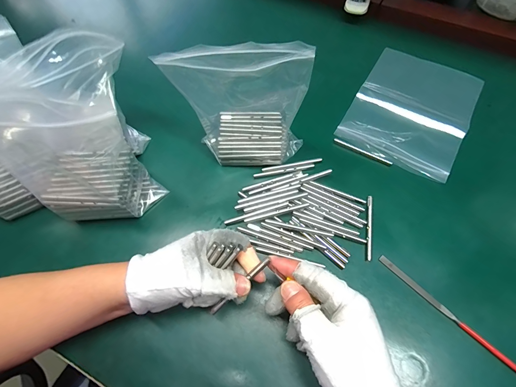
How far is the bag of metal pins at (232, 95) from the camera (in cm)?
31.9
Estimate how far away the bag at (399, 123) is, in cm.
40.9
